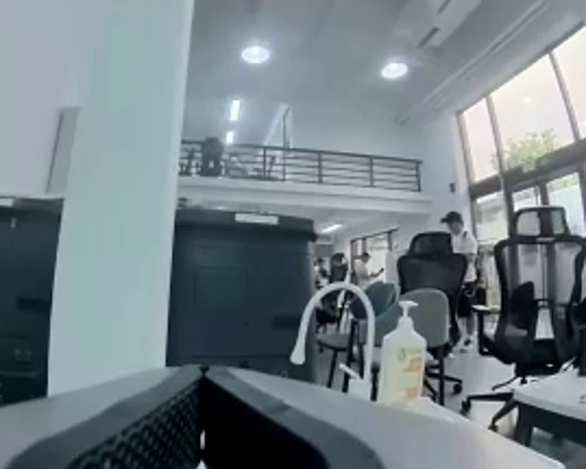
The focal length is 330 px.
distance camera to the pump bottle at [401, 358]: 79 centimeters
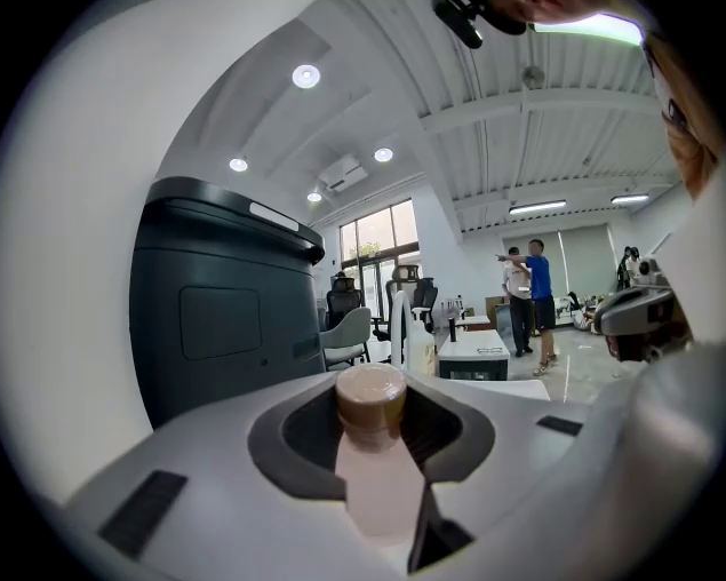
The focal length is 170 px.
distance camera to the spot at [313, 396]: 7 centimeters
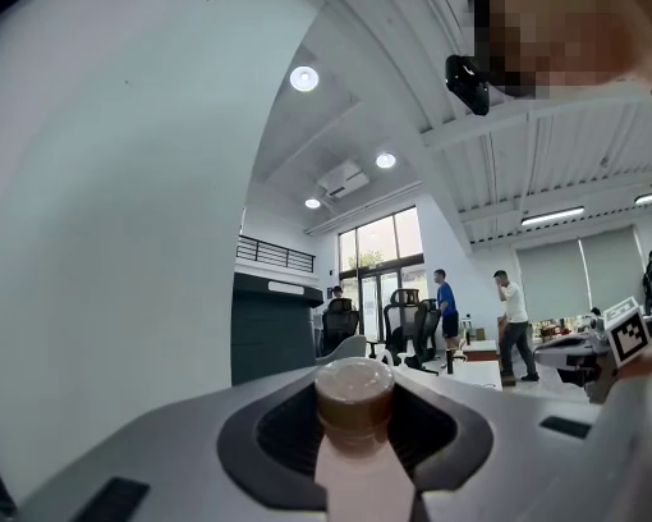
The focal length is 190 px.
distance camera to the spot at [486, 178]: 196 centimeters
